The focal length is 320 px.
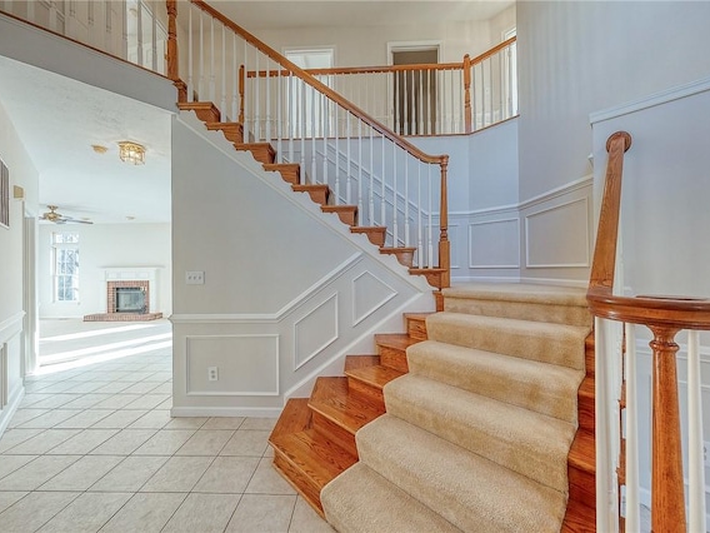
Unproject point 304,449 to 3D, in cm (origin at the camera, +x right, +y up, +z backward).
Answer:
(-31, -111, -193)

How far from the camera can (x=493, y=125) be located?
372 centimetres

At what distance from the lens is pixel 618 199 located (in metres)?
1.41

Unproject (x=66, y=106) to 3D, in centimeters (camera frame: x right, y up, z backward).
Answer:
(-231, 128, -251)

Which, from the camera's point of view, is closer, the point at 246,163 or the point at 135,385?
the point at 246,163

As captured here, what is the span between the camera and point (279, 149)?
284 centimetres

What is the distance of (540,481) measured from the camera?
1282mm

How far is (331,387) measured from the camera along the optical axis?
2.43 m

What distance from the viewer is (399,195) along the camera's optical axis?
3.55 meters

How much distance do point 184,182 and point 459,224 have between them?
303 centimetres

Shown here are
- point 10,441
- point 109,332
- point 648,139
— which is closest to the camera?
point 648,139

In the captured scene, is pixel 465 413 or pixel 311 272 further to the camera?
pixel 311 272

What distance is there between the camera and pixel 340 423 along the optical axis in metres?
1.90

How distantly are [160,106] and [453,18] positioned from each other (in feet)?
14.5

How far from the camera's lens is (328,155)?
3342mm

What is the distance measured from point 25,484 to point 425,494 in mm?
2280

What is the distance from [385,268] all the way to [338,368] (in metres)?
0.93

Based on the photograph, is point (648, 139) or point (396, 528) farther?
point (648, 139)

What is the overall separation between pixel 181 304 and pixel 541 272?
3254 mm

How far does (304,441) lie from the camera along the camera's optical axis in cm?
202

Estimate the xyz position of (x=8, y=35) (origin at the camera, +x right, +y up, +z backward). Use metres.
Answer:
(-2.23, 1.48, -1.99)

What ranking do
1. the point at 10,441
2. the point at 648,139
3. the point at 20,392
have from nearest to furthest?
1. the point at 648,139
2. the point at 10,441
3. the point at 20,392

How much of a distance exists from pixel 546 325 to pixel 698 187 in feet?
3.27
